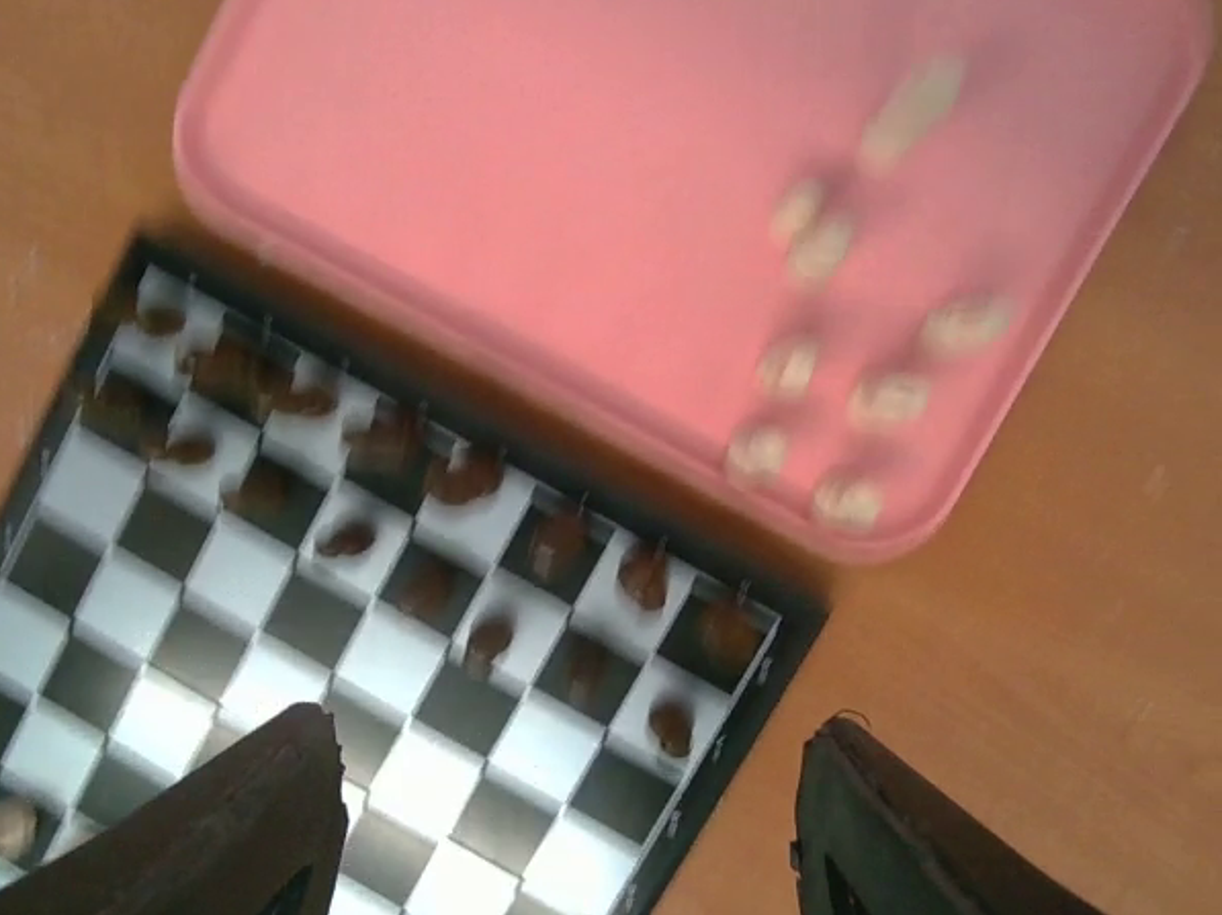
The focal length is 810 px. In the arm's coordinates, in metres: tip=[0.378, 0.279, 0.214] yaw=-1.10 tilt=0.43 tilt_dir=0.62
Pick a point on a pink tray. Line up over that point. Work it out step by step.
Pink tray: pixel (537, 170)
Going straight down, the gripper lands at: (615, 559)
Offset right in the picture: about -0.030 m
Offset up in the picture: about 0.138 m
Picture right, in the arm's axes = (cos(yaw), sin(yaw)) = (cos(-1.10), sin(-1.10)) = (0.454, -0.891)
Picture up, in the arm's axes = (-sin(yaw), cos(yaw)) = (0.891, 0.454)
Move = offset right * picture right + offset up * picture up = -0.030 * (0.454, -0.891) + 0.138 * (0.891, 0.454) = (0.109, 0.089) m
Goal = tip + move = (0.378, 0.279) + (0.109, 0.089) = (0.487, 0.368) m
Length of the move = sqrt(0.109^2 + 0.089^2) = 0.141 m
Already lined up (within 0.02 m)? 0.141 >= 0.02, so no
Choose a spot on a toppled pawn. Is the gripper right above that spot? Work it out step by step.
Toppled pawn: pixel (670, 717)
Going straight down, the gripper lands at: (615, 559)
Offset right in the picture: about 0.019 m
Offset up in the picture: about -0.055 m
Picture right, in the arm's axes = (cos(yaw), sin(yaw)) = (cos(-1.10), sin(-1.10)) = (0.454, -0.891)
Picture up, in the arm's axes = (-sin(yaw), cos(yaw)) = (0.891, 0.454)
Move = offset right * picture right + offset up * picture up = 0.019 * (0.454, -0.891) + (-0.055) * (0.891, 0.454) = (-0.040, -0.042) m
Goal = tip + move = (0.378, 0.279) + (-0.040, -0.042) = (0.338, 0.237) m
Length of the move = sqrt((-0.040)^2 + (-0.042)^2) = 0.058 m
Lined up (within 0.02 m)? 0.058 >= 0.02, so no
